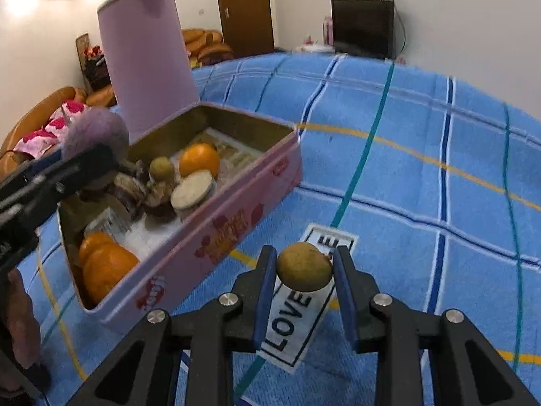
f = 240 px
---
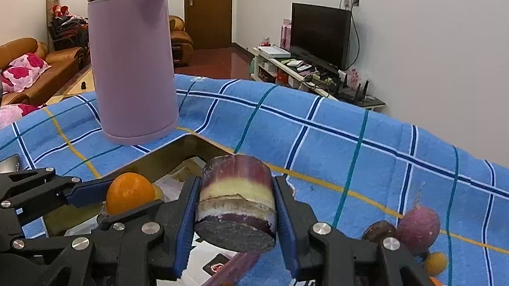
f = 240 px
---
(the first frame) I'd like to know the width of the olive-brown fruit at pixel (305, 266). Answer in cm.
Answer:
2.8
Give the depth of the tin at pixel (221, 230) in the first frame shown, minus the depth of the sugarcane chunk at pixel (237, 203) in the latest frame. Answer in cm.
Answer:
5.3
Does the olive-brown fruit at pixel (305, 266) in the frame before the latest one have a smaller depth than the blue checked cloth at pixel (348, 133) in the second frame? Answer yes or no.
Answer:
Yes
